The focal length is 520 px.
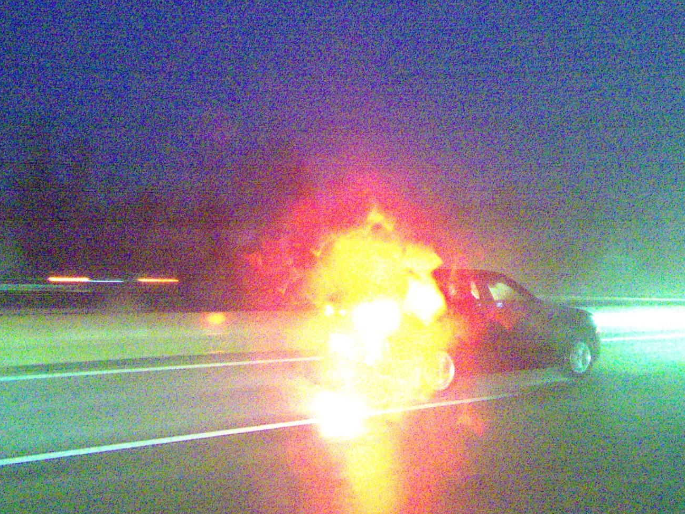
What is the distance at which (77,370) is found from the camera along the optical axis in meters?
8.08

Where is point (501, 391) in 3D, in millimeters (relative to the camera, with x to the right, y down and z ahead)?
(2158, 1744, 6890)

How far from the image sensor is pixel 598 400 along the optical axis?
248 inches

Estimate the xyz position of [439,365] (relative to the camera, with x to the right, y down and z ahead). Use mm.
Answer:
(1263, 1358, 6654)

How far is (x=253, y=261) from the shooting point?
5.65 m

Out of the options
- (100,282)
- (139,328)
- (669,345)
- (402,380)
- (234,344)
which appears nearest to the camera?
(234,344)

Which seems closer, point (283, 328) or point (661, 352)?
point (283, 328)

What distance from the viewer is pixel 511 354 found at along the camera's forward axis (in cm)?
731

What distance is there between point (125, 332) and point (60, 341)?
103 cm

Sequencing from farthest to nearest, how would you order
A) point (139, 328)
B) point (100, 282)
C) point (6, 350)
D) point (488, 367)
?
point (100, 282), point (139, 328), point (6, 350), point (488, 367)

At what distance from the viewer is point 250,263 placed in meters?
5.65

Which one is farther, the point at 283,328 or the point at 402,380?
the point at 402,380

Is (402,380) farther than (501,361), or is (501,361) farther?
(501,361)

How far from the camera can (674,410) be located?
5934 mm

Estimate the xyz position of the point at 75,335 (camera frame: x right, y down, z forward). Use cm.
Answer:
(-461, 132, 914)

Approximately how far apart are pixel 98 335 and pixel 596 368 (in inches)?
343

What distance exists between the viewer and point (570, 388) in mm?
6924

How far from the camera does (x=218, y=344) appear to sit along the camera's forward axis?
5.42 metres

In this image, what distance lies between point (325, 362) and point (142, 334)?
5160 mm

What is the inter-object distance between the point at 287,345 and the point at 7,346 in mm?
5635

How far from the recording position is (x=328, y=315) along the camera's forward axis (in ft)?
19.6

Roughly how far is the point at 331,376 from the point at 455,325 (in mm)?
1944

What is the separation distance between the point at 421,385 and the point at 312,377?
179 cm
